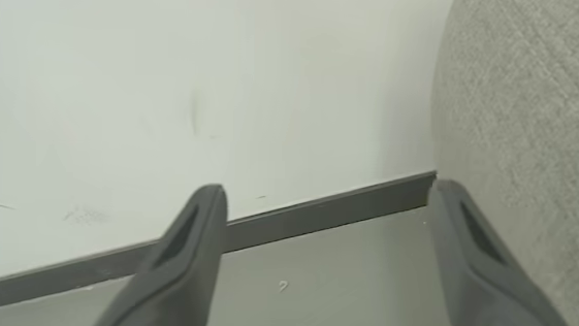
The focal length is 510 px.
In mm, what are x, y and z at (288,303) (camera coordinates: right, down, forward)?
(0, 143, 518)

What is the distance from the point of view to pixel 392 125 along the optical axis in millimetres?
473

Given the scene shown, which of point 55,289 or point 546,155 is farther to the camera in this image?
point 55,289

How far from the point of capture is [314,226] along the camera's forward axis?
1.851 ft

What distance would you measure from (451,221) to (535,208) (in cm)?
7.3

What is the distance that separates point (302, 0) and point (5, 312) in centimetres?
55.0

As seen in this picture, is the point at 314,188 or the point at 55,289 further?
the point at 55,289

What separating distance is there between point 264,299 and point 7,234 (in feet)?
0.985

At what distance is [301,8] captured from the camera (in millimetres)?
392

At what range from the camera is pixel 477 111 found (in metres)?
0.196

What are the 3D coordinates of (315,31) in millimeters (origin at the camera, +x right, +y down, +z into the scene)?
(21, -103, 405)

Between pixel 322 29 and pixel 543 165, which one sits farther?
pixel 322 29

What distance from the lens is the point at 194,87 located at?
1.446 feet

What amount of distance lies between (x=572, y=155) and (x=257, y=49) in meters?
0.309

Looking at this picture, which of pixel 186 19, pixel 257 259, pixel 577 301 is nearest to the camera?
pixel 577 301

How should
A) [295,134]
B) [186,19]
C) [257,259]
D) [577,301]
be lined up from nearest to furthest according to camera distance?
[577,301] → [186,19] → [295,134] → [257,259]

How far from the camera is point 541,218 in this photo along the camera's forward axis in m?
0.148

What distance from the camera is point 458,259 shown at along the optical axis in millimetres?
87

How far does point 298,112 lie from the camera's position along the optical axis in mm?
461

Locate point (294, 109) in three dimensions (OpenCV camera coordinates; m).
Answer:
(0.005, -0.047, 0.460)

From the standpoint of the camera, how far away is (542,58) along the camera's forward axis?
159 mm

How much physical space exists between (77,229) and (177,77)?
0.245 metres

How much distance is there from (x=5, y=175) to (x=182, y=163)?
0.584 ft
